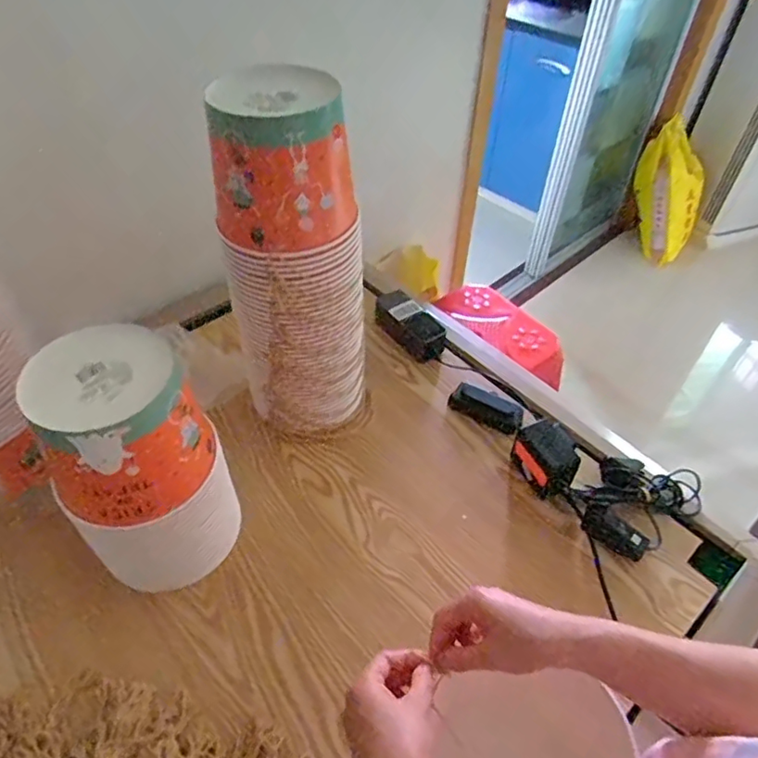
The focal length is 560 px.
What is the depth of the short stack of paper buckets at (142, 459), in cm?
59.6
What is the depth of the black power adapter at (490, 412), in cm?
83.2
